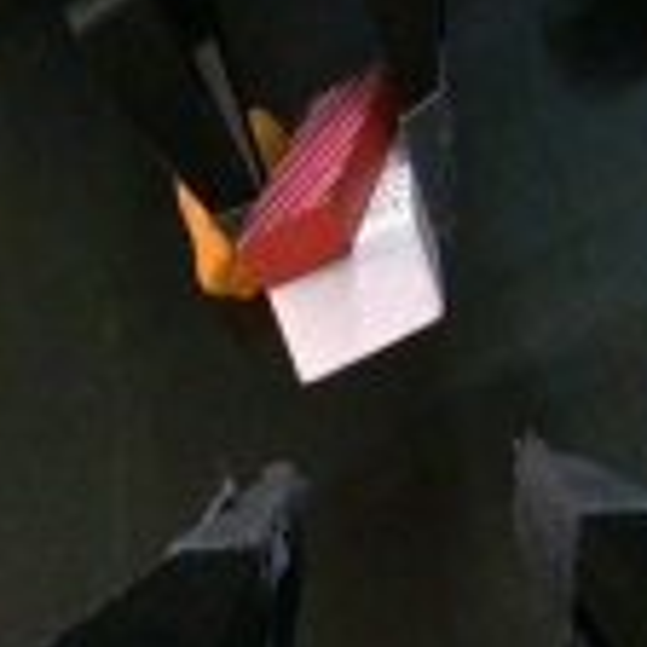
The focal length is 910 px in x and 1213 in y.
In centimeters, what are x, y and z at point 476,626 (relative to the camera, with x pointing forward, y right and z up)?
(33.7, 5.8, -8.6)

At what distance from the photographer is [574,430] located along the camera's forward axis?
0.35 metres

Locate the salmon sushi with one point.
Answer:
[332,187]

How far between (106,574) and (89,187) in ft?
0.70

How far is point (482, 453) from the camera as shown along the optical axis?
1.201 ft

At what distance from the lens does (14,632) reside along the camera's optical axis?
45.8cm

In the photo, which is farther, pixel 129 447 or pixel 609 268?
pixel 129 447

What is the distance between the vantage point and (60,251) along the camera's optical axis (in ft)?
1.87

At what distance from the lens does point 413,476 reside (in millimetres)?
378

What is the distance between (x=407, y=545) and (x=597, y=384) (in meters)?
0.09

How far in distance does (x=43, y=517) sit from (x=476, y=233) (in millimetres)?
252

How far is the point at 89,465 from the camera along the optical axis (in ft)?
1.57

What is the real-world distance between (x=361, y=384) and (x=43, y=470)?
0.633 ft

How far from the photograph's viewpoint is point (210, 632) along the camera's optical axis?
94mm

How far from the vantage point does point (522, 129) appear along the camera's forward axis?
423mm

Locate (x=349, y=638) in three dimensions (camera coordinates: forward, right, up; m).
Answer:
(0.361, 0.011, -0.095)
